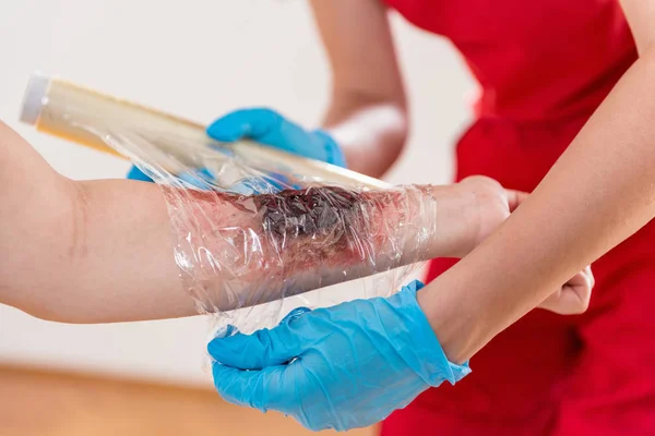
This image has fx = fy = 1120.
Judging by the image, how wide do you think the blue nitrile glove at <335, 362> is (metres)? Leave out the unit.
0.083
